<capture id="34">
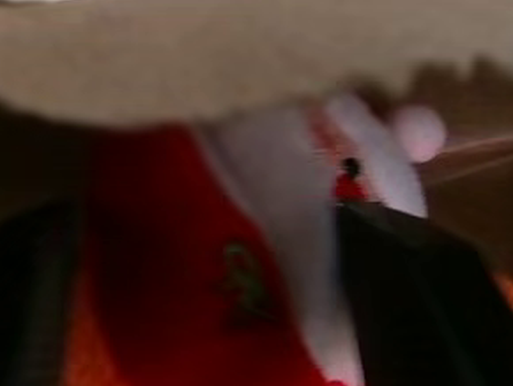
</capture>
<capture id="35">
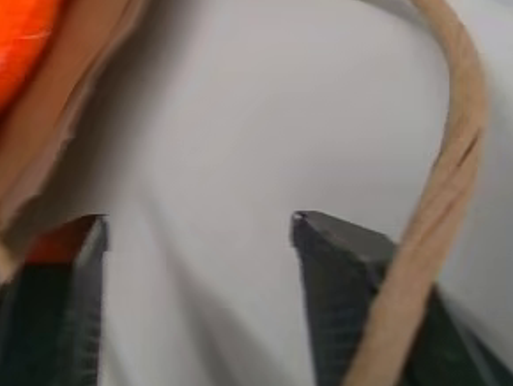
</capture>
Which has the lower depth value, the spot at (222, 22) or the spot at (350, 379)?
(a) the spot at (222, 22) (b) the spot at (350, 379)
b
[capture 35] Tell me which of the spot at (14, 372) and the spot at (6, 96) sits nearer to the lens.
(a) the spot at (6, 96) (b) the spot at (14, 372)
b
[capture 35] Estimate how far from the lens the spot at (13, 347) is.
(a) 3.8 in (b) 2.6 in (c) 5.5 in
b
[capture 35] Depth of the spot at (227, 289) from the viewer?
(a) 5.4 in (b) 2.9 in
a
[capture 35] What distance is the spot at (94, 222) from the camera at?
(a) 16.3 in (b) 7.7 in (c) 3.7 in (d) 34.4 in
c
